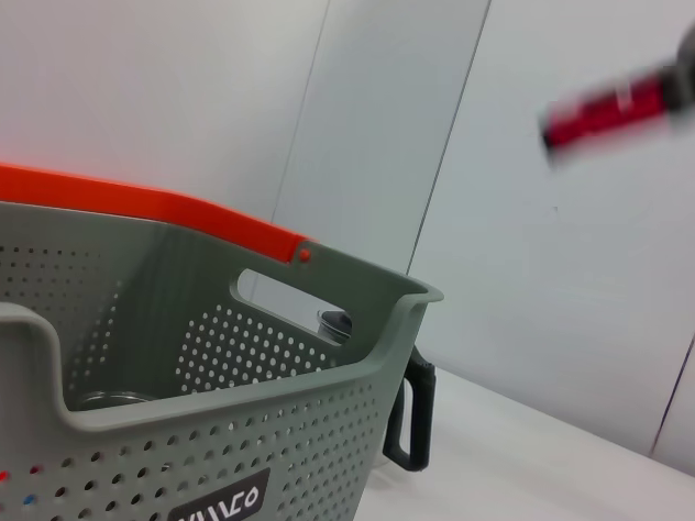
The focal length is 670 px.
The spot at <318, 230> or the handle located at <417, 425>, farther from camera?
It's the spot at <318, 230>.
